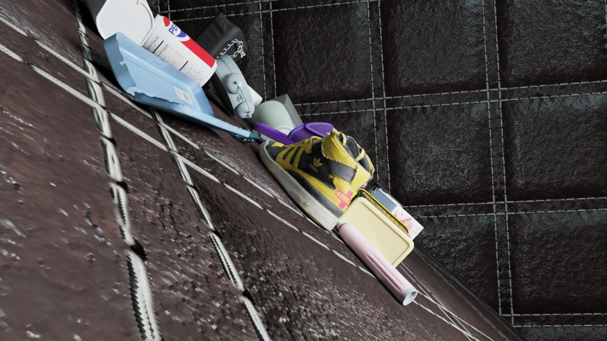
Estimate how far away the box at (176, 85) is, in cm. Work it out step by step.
Edge pixels: (103, 41), (254, 139)
True size across the line of sight ≈ 20.8 cm
Size in the image = sqrt((254 - 103)^2 + (139 - 41)^2) = 180 px
Focal length ≈ 440 px
Distance from the camera = focal length * true size / size in the image = 440 * 20.8 / 180 = 50.8 cm
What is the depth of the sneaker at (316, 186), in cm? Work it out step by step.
Edge pixels: (260, 143), (338, 221)
True size across the line of sight ≈ 17.1 cm
Size in the image = sqrt((338 - 260)^2 + (221 - 143)^2) = 110 px
Distance from the camera = focal length * true size / size in the image = 440 * 17.1 / 110 = 68.4 cm
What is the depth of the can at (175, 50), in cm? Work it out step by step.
Edge pixels: (151, 29), (214, 72)
True size across the line of sight ≈ 13.8 cm
Size in the image = sqrt((214 - 151)^2 + (72 - 29)^2) = 76 px
Distance from the camera = focal length * true size / size in the image = 440 * 13.8 / 76 = 79.9 cm
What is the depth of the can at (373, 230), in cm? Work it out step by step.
Edge pixels: (348, 206), (411, 251)
True size across the line of sight ≈ 13.2 cm
Size in the image = sqrt((411 - 348)^2 + (251 - 206)^2) = 77 px
Distance from the camera = focal length * true size / size in the image = 440 * 13.2 / 77 = 75.4 cm
